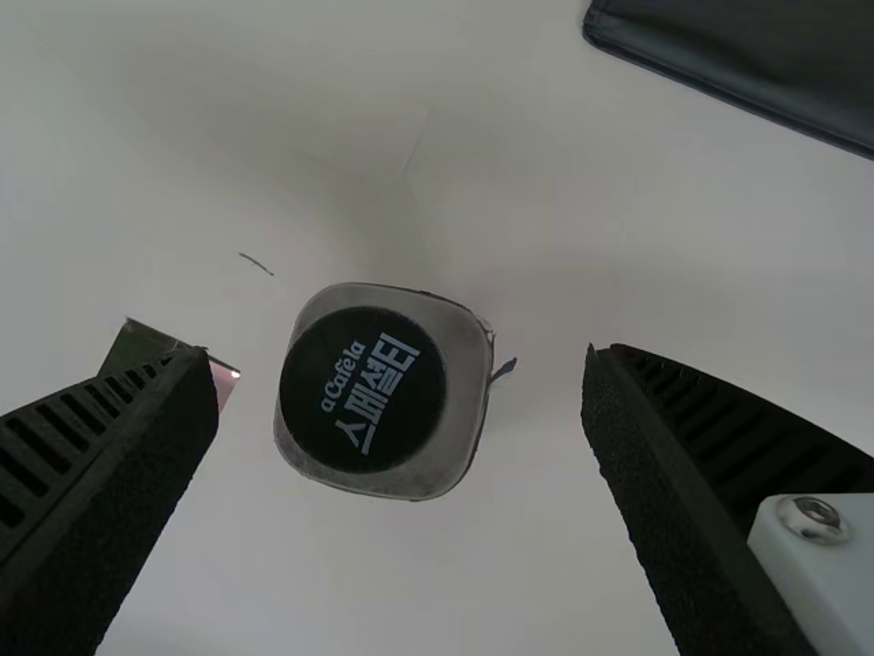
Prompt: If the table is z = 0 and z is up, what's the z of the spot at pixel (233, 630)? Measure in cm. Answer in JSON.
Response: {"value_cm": 0.0}

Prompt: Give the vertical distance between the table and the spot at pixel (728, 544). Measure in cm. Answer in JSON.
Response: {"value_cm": 22.0}

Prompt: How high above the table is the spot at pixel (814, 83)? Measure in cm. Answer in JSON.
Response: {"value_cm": 2.6}

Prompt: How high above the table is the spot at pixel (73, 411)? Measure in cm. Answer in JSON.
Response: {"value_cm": 19.8}

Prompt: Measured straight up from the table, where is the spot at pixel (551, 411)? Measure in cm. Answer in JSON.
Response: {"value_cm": 0.0}

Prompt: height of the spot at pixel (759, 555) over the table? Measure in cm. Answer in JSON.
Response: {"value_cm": 22.2}

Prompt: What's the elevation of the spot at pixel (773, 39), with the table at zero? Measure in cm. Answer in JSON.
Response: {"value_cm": 4.3}

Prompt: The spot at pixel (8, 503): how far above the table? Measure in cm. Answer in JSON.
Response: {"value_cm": 21.6}

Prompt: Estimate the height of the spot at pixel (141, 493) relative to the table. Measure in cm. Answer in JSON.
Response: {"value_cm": 20.0}

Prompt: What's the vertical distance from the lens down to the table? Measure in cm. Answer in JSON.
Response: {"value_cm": 28.6}

